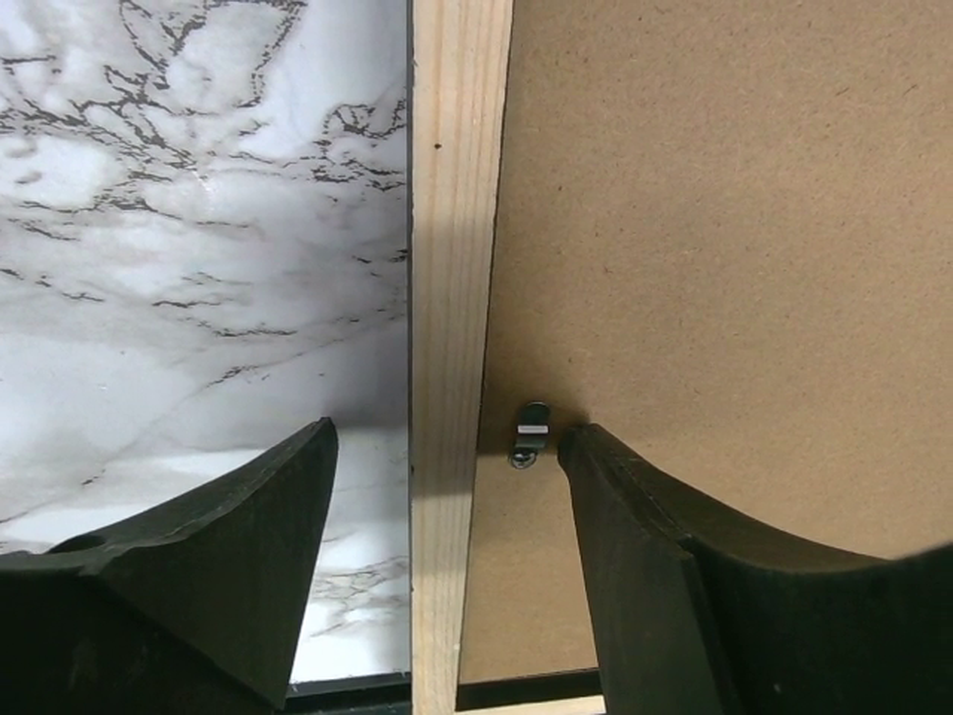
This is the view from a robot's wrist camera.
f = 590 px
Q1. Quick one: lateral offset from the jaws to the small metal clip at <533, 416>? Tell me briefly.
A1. Should be 20 millimetres to the right.

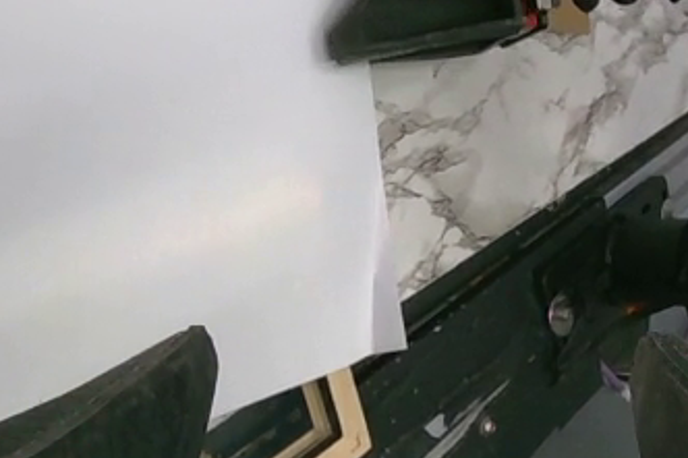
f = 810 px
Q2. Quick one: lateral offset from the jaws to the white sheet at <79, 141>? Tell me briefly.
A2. Should be 132 millimetres to the left.

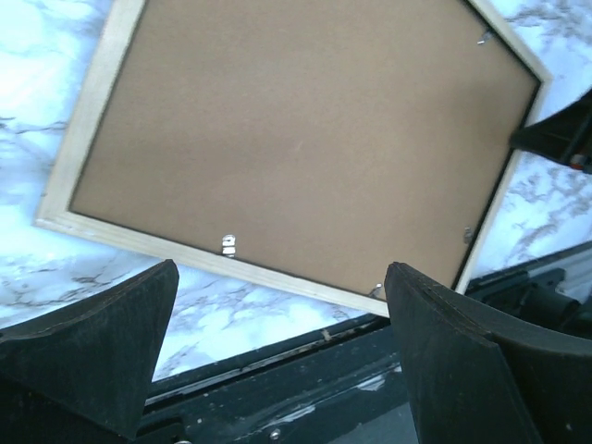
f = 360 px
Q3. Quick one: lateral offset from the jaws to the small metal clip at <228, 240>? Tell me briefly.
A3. Should be 52 millimetres to the left.

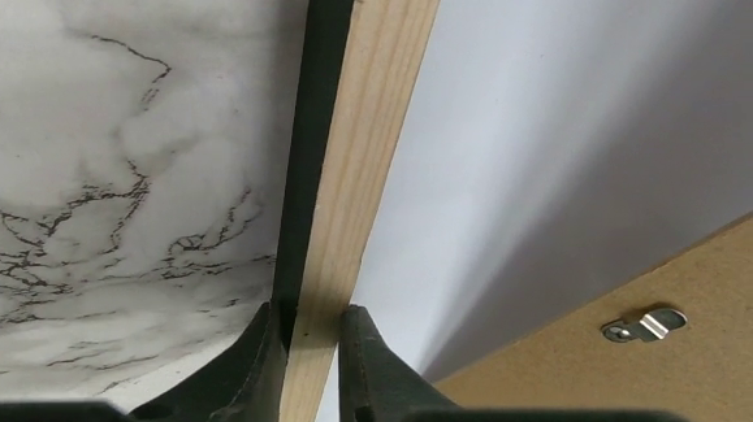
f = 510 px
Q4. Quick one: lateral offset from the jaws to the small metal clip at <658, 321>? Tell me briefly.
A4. Should be 90 millimetres to the right.

